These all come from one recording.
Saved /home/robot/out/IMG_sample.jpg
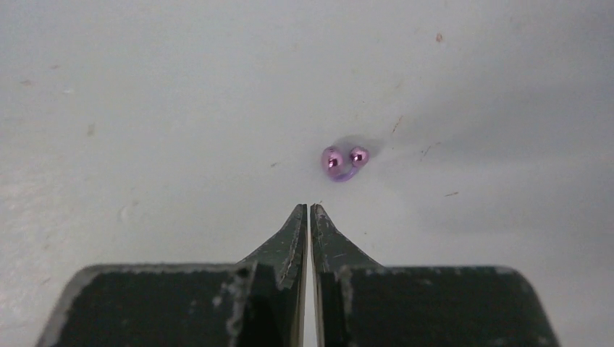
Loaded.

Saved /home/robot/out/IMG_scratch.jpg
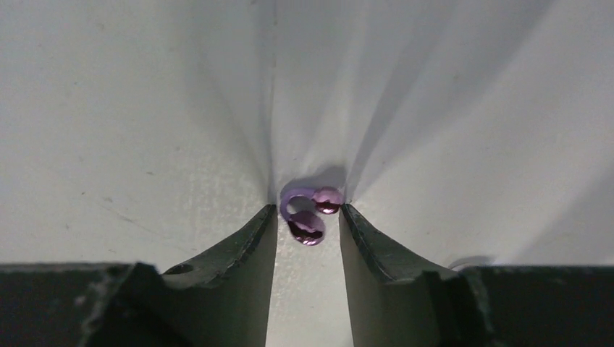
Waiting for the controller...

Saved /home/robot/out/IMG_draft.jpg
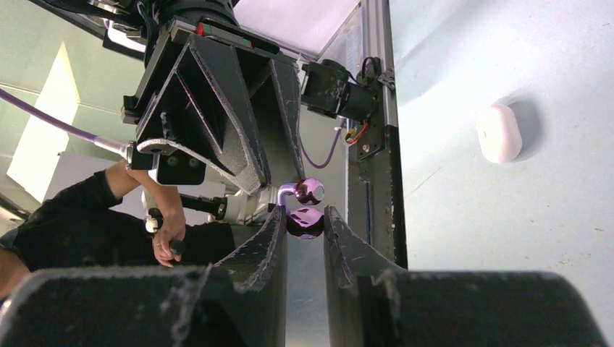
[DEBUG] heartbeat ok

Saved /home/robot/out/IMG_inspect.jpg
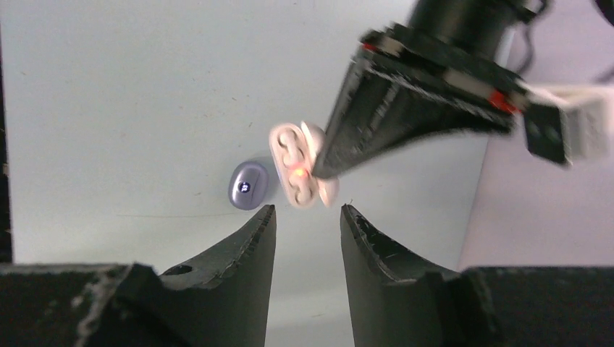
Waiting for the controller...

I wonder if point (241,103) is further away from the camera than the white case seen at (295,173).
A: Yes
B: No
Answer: A
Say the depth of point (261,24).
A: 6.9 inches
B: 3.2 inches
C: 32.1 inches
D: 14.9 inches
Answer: D
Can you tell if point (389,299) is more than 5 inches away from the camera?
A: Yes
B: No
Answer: B
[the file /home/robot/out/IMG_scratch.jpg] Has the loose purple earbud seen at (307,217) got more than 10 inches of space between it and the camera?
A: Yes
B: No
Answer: B
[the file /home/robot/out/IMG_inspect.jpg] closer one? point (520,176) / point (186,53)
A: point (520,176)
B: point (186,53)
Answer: B
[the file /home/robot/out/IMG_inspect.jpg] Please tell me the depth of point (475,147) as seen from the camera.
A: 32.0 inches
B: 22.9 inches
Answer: B
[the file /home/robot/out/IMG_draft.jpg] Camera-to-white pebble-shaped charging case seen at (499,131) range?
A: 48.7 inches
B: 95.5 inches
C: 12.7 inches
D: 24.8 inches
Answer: C
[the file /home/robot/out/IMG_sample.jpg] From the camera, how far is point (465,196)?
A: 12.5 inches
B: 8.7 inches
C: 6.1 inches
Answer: B
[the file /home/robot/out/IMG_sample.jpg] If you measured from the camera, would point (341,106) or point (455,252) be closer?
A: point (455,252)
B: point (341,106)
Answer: B
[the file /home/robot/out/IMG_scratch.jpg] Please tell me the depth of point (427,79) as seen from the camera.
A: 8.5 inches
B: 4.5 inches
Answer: B
